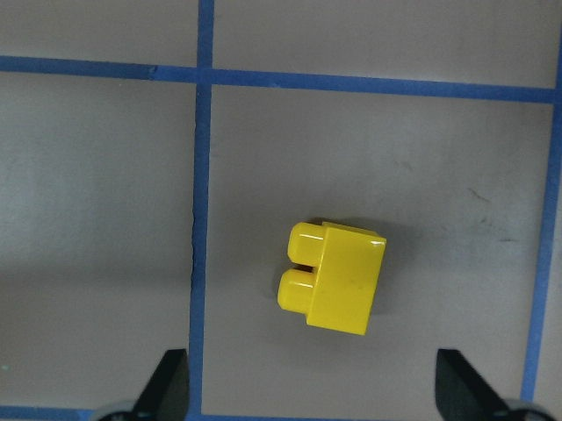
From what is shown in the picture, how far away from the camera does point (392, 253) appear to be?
0.277 metres

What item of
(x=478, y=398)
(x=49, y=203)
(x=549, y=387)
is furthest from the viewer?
(x=549, y=387)

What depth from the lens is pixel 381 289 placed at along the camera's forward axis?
0.917ft

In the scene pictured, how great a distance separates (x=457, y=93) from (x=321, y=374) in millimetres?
211

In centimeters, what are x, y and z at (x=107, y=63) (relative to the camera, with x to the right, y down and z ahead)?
(-11.2, -9.2, 25.6)

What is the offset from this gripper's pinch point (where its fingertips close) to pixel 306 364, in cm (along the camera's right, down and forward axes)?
(0.3, 5.0, 12.3)

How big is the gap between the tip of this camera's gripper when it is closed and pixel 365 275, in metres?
0.096

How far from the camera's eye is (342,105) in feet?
0.866

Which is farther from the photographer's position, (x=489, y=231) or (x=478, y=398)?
(x=489, y=231)

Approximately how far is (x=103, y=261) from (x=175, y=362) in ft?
0.529

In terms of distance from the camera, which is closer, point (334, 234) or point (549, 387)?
point (334, 234)

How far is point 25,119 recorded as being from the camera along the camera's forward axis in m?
0.258

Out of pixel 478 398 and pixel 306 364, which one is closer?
pixel 478 398

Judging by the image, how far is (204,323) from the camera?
0.914ft

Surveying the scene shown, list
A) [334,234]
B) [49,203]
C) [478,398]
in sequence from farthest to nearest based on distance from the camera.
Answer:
[49,203], [334,234], [478,398]

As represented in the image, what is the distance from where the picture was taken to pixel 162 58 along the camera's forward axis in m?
0.257

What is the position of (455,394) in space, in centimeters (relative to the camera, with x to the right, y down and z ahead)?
(5.4, 5.9, 12.9)

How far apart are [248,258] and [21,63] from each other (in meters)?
0.189

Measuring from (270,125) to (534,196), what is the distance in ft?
0.604

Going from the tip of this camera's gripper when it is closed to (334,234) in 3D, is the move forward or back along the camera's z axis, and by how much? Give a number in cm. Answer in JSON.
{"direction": "forward", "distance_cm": 8.4}

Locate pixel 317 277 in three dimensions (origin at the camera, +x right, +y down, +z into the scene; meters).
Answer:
(0.020, 0.041, 0.247)

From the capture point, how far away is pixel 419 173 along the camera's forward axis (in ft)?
0.888

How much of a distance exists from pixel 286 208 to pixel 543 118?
181mm

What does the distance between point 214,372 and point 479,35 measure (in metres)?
0.286

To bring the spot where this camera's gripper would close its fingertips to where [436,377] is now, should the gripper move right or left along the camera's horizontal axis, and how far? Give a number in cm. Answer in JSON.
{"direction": "right", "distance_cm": 4.3}

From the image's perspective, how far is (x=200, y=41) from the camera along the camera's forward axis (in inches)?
10.10

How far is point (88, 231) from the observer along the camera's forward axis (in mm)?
268
